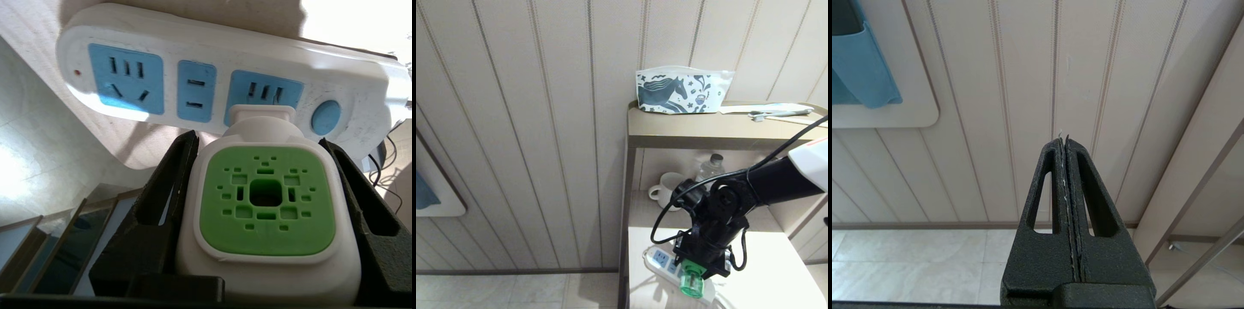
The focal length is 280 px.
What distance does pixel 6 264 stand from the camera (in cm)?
186.9

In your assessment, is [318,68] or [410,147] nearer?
[318,68]

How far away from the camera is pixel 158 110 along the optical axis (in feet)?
0.531

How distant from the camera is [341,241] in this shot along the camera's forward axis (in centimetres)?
6.9

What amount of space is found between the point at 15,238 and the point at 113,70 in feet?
7.637

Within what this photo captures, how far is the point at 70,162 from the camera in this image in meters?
1.567

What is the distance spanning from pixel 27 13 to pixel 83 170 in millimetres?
1544

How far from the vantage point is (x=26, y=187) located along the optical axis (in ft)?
5.967

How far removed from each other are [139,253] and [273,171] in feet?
0.148

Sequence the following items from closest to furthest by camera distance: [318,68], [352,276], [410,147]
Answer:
1. [352,276]
2. [318,68]
3. [410,147]

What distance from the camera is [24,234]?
1999mm

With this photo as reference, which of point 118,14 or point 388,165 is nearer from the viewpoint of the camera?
point 118,14

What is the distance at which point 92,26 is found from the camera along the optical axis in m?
0.139

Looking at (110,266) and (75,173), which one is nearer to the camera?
(110,266)

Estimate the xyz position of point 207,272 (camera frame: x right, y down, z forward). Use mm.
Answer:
(1, 30, 70)

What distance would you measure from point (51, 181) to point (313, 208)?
74.65 inches

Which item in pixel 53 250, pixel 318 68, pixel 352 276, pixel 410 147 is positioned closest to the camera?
pixel 352 276

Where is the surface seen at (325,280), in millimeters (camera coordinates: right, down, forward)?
(29, 31, 65)

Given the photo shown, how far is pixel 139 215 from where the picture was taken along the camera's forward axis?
0.288ft

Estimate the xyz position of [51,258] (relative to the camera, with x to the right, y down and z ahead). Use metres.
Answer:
(-0.786, 0.534, 1.490)

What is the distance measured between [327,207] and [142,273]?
0.052 metres

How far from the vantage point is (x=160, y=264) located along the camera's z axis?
70 millimetres

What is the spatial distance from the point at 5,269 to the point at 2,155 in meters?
0.755
